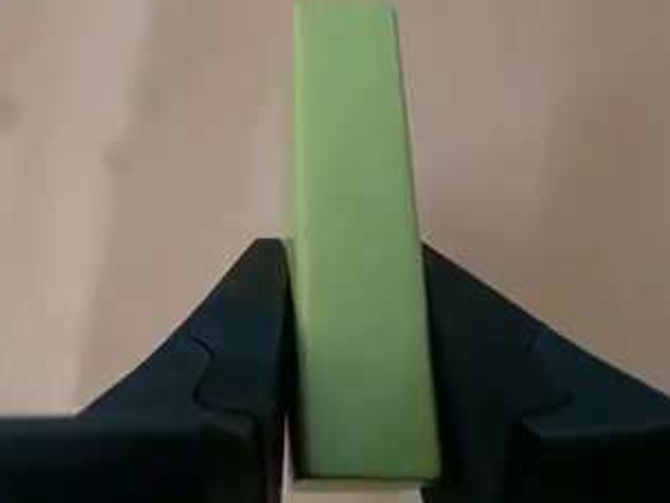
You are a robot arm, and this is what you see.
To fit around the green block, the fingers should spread 1.6 cm.
